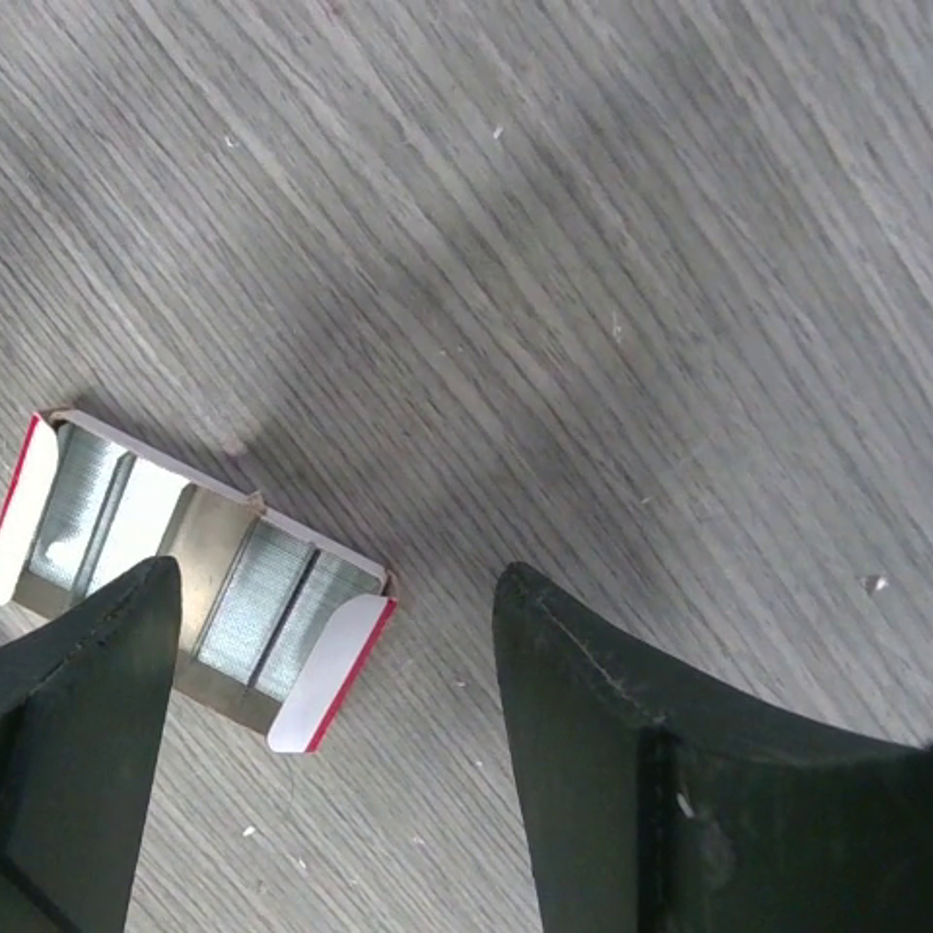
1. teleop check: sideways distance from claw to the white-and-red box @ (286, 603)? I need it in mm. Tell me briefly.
8 millimetres left, more or less.
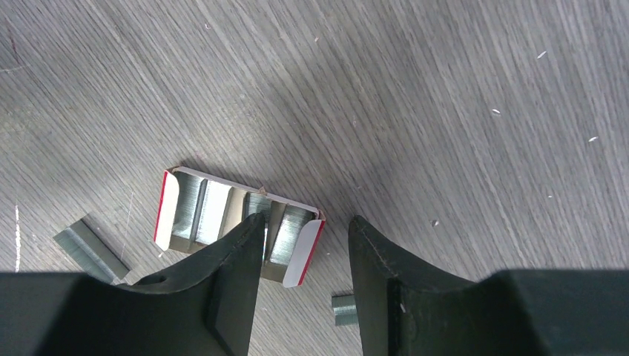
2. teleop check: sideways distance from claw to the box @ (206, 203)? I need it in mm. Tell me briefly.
44 millimetres left, more or less.
